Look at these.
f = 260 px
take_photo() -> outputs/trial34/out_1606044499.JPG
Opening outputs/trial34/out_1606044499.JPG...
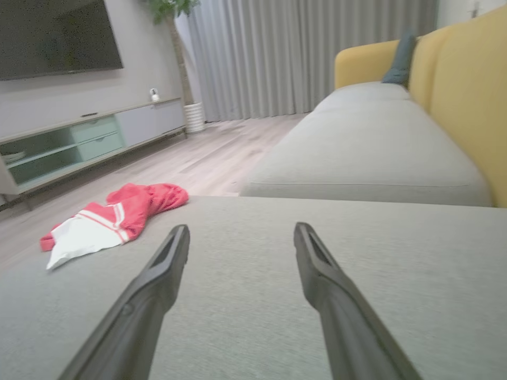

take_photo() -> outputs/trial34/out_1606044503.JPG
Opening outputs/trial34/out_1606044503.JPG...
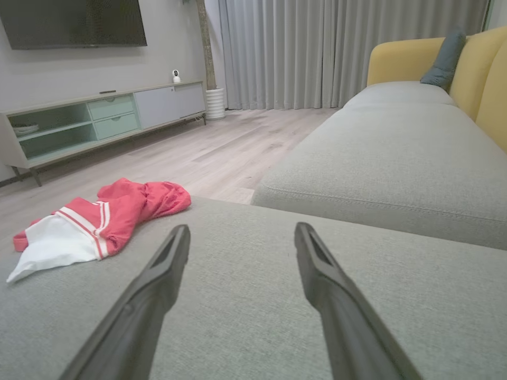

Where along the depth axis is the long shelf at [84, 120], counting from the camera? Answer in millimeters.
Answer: 2001 mm
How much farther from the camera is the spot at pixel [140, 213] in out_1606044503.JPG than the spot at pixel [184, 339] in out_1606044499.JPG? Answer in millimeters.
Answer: 167 mm
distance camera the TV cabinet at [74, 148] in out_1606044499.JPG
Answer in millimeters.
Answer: 2047 mm
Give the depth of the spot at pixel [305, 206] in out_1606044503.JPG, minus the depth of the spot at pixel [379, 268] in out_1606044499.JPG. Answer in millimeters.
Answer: 283 mm
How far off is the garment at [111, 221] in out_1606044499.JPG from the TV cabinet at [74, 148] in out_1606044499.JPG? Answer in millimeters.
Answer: 2033 mm
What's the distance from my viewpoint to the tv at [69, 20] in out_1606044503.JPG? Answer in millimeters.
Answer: 1993 mm
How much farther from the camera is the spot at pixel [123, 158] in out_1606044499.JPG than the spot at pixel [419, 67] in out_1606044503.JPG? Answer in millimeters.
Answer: 604 mm
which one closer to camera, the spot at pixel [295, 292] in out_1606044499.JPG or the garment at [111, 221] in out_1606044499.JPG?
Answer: the spot at pixel [295, 292] in out_1606044499.JPG
